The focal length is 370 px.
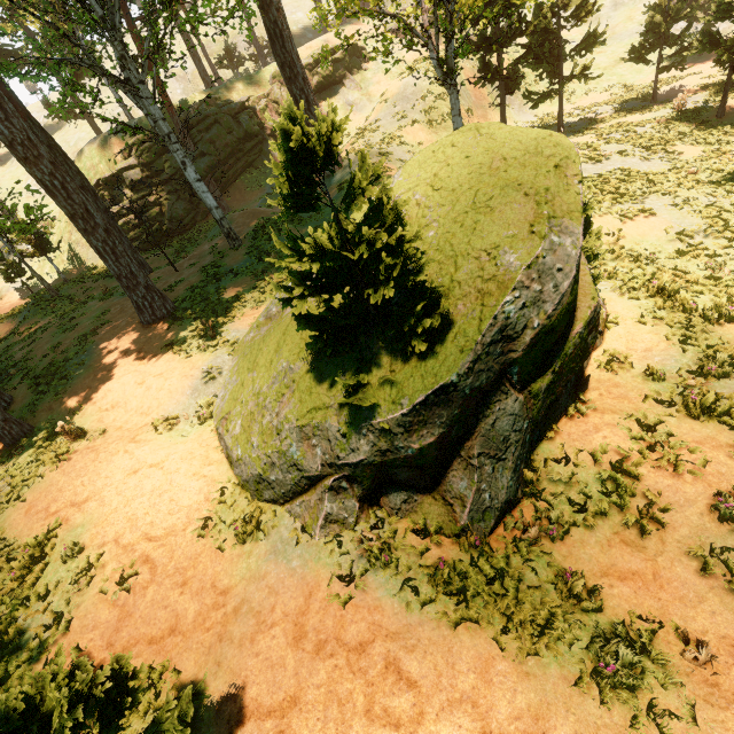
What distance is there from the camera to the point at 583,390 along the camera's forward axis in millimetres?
8203

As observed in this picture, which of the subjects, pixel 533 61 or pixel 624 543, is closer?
pixel 624 543

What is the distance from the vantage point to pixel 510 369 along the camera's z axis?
20.1ft

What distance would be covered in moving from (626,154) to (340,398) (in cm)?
1713

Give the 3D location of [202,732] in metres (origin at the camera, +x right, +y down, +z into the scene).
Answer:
(-2.51, 5.58, 5.60)

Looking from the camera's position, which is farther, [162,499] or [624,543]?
[162,499]

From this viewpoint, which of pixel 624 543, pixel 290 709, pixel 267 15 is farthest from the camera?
pixel 267 15

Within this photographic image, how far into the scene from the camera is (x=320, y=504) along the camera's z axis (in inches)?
288

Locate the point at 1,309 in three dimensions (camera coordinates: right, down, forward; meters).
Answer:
(-27.90, -4.42, 28.03)

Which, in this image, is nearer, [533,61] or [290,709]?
[290,709]

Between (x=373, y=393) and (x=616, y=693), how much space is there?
5.20 metres

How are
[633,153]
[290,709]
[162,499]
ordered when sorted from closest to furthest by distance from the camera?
[290,709], [162,499], [633,153]

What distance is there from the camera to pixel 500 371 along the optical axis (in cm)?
605

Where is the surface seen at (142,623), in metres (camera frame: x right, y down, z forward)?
(-4.42, 5.05, 7.23)

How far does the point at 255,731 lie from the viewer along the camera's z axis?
537 centimetres

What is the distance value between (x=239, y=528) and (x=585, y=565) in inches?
261

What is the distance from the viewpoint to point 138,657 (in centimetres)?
678

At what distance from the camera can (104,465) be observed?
1048 centimetres

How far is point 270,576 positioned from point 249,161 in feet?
113

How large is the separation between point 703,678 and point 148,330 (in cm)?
1877

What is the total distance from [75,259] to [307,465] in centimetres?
3603

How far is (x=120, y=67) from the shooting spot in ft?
55.1

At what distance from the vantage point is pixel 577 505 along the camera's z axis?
6734mm
